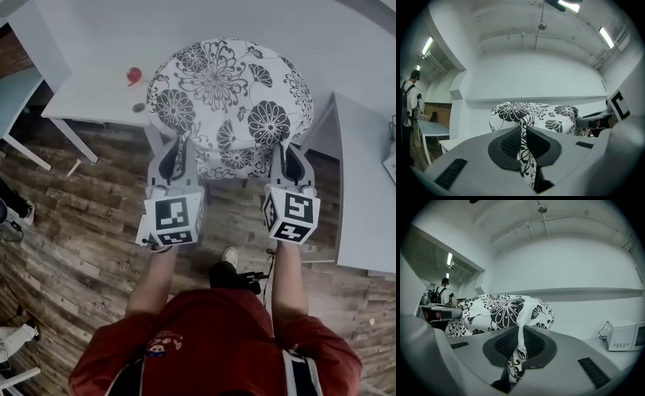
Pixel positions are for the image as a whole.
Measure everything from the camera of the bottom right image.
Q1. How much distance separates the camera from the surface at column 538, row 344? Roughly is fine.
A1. 6 cm.

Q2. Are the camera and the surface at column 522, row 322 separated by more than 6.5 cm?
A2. Yes.

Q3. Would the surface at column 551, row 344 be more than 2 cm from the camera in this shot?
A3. Yes.

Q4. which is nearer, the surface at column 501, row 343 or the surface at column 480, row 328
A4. The surface at column 501, row 343.

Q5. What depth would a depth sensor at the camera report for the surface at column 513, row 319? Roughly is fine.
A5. 11 cm.

